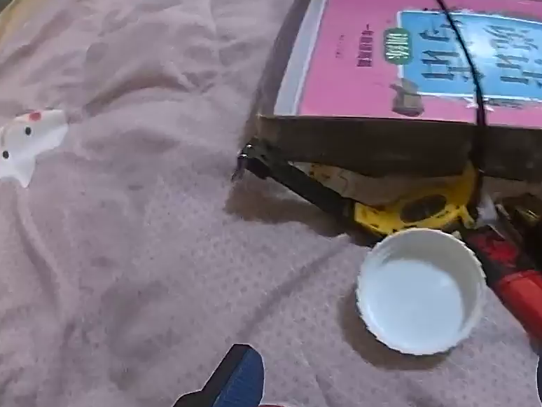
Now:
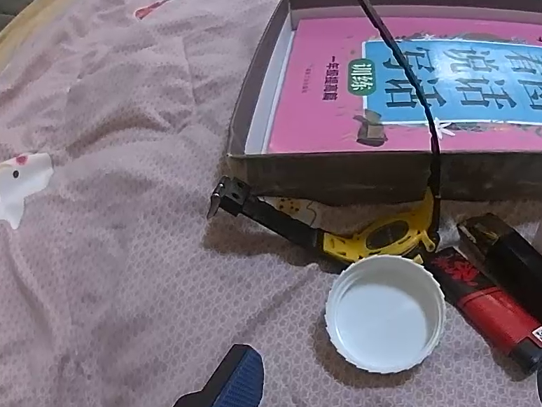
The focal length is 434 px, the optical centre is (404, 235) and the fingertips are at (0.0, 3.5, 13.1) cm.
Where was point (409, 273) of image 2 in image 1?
[447, 249]
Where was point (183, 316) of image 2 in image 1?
[201, 286]
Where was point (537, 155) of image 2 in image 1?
out of view
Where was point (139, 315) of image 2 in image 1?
[154, 283]
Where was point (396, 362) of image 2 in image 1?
[429, 343]
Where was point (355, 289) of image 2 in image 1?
[389, 263]
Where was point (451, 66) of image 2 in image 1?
[490, 42]
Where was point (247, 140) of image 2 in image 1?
[277, 102]
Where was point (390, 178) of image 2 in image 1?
[426, 150]
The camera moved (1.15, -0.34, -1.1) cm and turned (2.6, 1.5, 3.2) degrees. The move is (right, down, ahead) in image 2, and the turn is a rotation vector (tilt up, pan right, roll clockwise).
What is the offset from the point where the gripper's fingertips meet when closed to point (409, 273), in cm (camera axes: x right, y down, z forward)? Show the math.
In image 1: (447, 249)
Lens distortion: small
With the camera's turn undone = (447, 249) rotated by (-2.6, -1.5, -3.2) degrees = (437, 267)
Shift in x = 437 - 409 = 28 px
Pixels from centre = 437 - 404 = 33 px
Depth = (focal length · move right - pixels from centre · move ahead) / shift = (434 · 1.15 - 33 · (-1.1)) / 28 = (499.1 - (-36.3)) / 28 = 535.4 / 28 = 19.1 cm
Right of the camera = (x - centre x) · depth / focal length = (409 - 404) · 19.1 / 434 = 0.2 cm
Down from the camera = (y - centre y) · depth / focal length = (273 - 235) · 19.1 / 434 = 1.7 cm
From the fingertips = (right, down, depth) - fingertips = (0.2, 1.7, 19.1) - (0.0, 3.5, 13.1) = (0.2, -1.8, 6.0) cm
Between the fingers? no
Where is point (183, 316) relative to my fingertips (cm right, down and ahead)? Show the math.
In image 1: (201, 286)
Lens distortion: too large to triangulate
Depth by eye ≈ 17.9 cm
Right of the camera ≈ -10.2 cm
Down from the camera ≈ 3.7 cm
From the fingertips = (right, down, depth) - fingertips = (-10.2, 3.7, 17.9) - (0.0, 3.5, 13.1) = (-10.2, 0.2, 4.8) cm
Between the fingers? no
